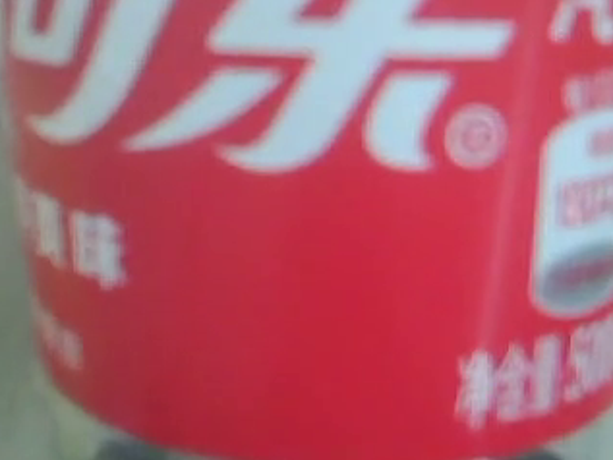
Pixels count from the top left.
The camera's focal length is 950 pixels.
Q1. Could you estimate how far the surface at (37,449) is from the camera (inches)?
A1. 5.4 in, roughly.

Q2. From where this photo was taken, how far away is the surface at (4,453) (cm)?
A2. Depth: 13.8 cm.

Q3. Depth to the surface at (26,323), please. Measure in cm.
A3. I'd say 13.2 cm.

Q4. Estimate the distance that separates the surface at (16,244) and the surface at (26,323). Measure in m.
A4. It comes to 0.012 m.

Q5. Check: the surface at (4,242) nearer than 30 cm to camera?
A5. yes

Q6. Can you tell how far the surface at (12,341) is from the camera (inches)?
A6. Its depth is about 5.2 in.

